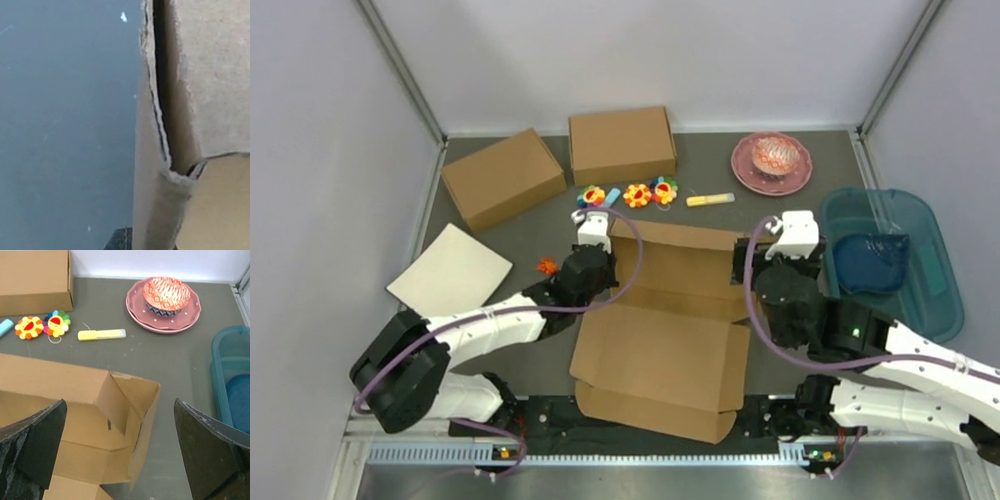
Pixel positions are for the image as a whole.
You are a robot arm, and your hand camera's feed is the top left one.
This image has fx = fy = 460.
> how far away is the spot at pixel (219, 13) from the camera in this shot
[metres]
0.089
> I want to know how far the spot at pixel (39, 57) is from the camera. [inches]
10.7
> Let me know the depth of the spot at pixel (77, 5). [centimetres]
28.6
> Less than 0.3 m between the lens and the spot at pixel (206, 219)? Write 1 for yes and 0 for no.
1
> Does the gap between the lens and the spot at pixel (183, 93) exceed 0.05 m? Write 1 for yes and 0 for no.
1
